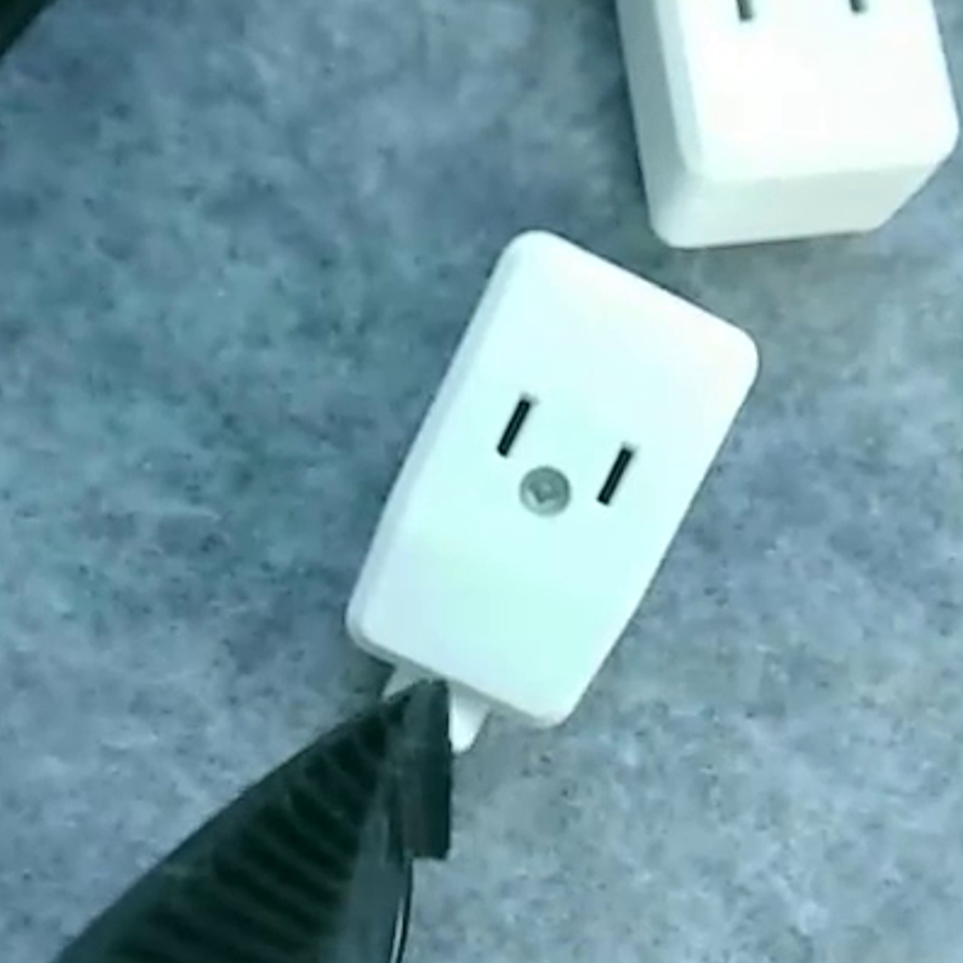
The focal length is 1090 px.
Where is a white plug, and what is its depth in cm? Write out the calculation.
Position in the image: (787, 57)
Opposite edges: (632, 95), (945, 63)
Span in the image = √((945 − 632)² + (95 − 63)²) = 315 px
Physical span ≈ 3.5 cm
Distance from the camera = focal length × physical span / span in the image = 1090 × 3.5 / 315 = 12.1 cm
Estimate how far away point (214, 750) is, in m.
0.140
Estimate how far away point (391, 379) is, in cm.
14.2
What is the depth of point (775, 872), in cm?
14.7
